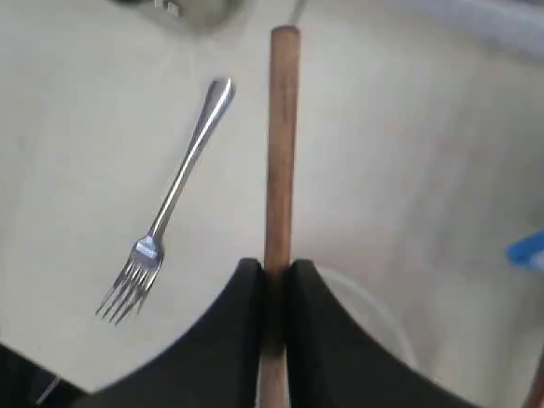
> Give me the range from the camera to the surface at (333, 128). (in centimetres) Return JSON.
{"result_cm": 30.6}
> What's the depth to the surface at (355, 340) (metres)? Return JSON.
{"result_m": 0.080}
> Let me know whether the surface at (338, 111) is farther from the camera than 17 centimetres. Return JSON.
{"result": true}
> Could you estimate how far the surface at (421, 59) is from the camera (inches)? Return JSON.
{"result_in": 11.4}
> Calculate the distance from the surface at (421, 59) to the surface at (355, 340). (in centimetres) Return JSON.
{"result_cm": 25.2}
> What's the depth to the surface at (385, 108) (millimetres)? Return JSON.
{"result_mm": 297}
